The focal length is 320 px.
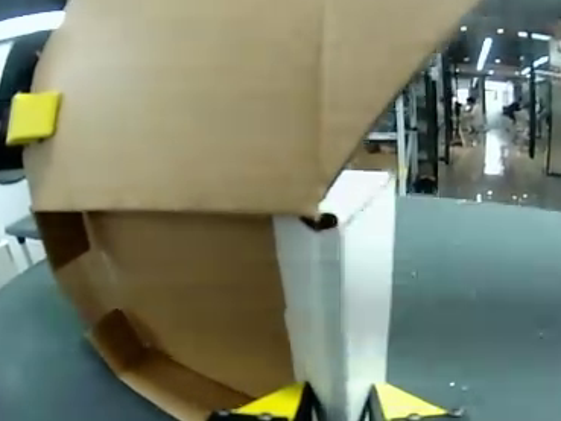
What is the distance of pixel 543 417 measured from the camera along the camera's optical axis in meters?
0.102

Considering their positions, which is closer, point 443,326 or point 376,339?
point 376,339

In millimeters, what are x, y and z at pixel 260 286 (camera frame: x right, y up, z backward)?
(-9, -33, -136)

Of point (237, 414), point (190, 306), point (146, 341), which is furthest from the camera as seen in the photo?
point (146, 341)

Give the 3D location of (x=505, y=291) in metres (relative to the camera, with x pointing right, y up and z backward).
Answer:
(0.198, -0.066, -0.224)

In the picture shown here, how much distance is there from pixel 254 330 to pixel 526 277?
265 millimetres

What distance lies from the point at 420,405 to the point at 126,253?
0.182 meters

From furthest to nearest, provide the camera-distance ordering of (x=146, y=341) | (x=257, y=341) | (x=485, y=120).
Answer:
1. (x=485, y=120)
2. (x=146, y=341)
3. (x=257, y=341)

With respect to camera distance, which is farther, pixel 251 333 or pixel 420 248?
pixel 420 248

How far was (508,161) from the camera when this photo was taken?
3.490m

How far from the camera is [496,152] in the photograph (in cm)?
366.4

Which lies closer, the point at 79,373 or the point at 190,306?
the point at 190,306

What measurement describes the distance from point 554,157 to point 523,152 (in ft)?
1.579

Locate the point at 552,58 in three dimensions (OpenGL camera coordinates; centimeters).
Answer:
(313.2, 209.7, -251.5)

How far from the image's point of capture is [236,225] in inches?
5.17

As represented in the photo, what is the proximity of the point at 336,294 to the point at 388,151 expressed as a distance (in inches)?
106.55

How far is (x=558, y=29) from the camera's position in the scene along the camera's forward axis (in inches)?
90.79

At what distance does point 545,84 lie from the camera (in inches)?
108.29

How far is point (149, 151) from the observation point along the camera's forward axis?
78 millimetres

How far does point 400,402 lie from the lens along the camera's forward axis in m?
0.077

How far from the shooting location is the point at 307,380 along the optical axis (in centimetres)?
9.1

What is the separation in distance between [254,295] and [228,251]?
0.023m

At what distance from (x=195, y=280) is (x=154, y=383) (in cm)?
10.6
